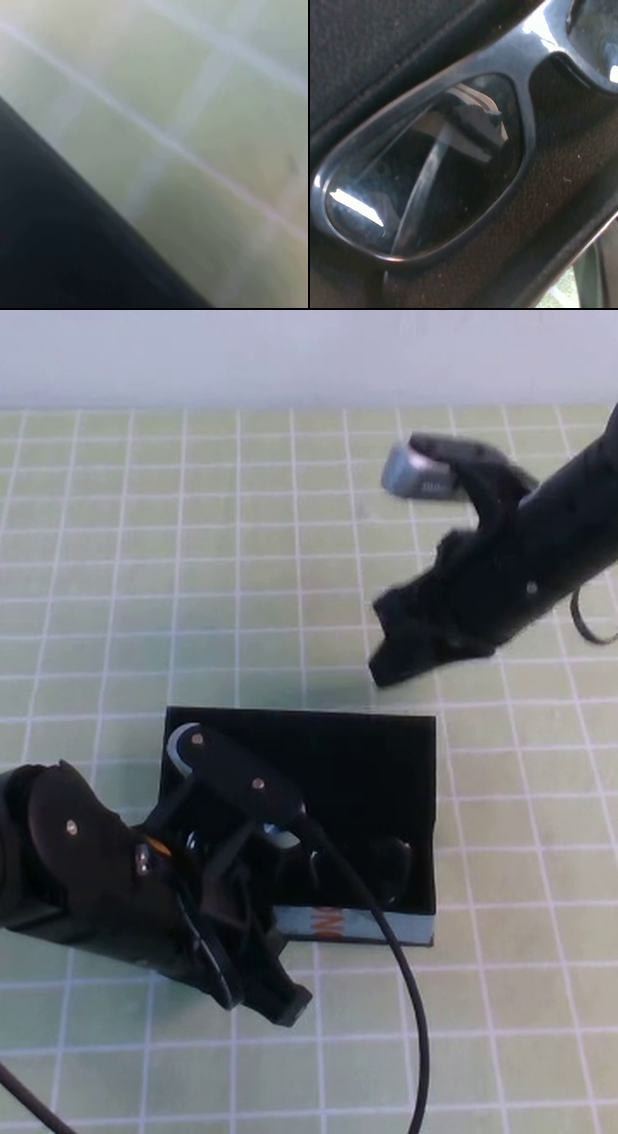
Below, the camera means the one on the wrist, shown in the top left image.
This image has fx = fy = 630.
* **camera depth of pixel (3, 83):** 29 cm.
* **camera range to pixel (214, 38):** 23 cm.
* **est. distance pixel (292, 221) to pixel (271, 130):** 3 cm.
* **pixel (271, 130) z distance from camera:** 22 cm.
* **depth at pixel (179, 163):** 24 cm.
* **camera-to-pixel (125, 204) distance:** 25 cm.
* **pixel (292, 221) or pixel (112, 82) farther away:** Pixel (112, 82).
